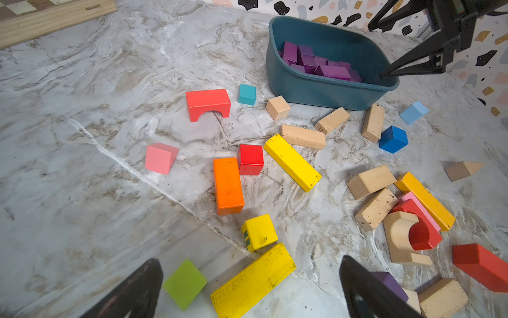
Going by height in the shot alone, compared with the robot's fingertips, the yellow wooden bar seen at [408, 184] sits higher.
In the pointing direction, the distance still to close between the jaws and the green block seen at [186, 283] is 4.0 centimetres.
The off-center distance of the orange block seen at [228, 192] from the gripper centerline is 2.5 centimetres to the left.
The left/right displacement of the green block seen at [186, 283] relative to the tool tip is 6.1 centimetres to the left.
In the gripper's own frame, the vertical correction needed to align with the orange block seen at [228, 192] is 2.6 centimetres down.
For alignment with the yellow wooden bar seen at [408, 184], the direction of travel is right.
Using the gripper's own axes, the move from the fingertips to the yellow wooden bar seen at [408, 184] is 24.9 centimetres to the right, 6.7 centimetres down and 17.6 centimetres forward.
